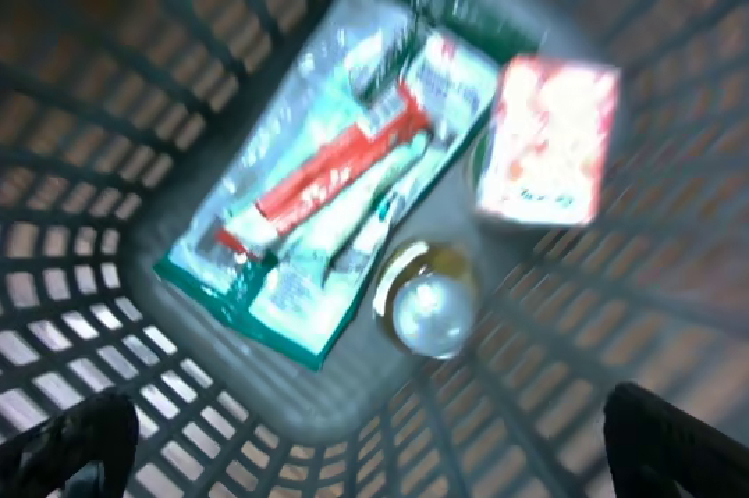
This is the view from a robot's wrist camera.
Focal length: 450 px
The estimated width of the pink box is 2 inches.
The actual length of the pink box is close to 3 inches.
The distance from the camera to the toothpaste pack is 12 inches.
